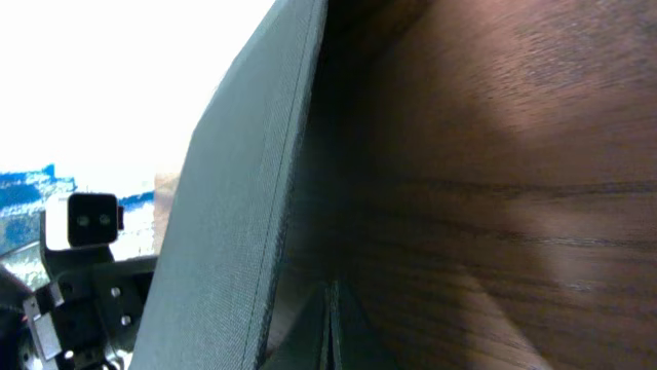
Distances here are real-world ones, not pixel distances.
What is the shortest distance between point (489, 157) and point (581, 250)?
0.032m

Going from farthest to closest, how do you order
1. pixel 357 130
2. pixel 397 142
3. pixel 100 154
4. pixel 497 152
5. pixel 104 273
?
pixel 100 154 → pixel 104 273 → pixel 357 130 → pixel 397 142 → pixel 497 152

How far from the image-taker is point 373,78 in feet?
0.448

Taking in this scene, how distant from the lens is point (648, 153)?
66 millimetres

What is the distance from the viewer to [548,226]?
8.1 centimetres

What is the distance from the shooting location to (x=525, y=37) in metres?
0.086

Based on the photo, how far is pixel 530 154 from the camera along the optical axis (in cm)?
8.5

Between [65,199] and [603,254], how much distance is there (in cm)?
30.6

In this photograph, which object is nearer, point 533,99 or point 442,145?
point 533,99

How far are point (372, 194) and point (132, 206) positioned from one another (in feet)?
2.828

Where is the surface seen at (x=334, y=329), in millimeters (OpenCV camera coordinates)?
(2, 30, 69)

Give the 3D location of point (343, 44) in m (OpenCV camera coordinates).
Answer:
(0.008, -0.064, 0.154)

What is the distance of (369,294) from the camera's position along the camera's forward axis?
0.137 m

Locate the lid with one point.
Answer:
(241, 195)

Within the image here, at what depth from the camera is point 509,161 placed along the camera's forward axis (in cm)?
8.9

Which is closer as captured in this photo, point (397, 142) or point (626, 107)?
point (626, 107)

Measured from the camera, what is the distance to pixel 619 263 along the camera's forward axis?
0.069 meters

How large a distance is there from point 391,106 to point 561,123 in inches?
2.35
